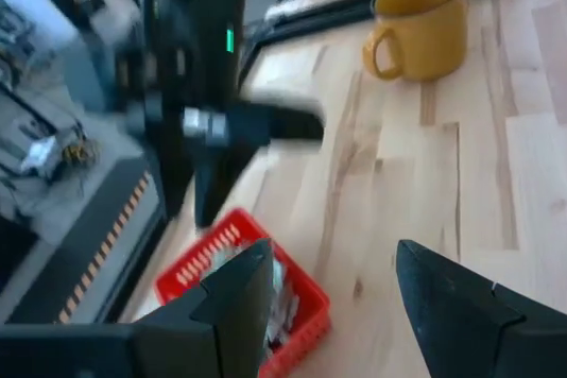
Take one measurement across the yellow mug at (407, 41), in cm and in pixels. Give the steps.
True size ~ 11.8 cm
Opposite edges: (366, 41), (466, 41)
Size in the image = 466 - 366 = 100 px
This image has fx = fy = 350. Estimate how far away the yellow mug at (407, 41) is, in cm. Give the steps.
Distance from the camera = focal length * true size / size in the image = 350 * 11.8 / 100 = 41.3 cm
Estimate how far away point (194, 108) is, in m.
0.220
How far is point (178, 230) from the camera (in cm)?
44.7
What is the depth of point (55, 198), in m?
2.463
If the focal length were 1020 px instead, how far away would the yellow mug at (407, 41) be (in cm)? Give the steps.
Distance from the camera = focal length * true size / size in the image = 1020 * 11.8 / 100 = 120.4 cm
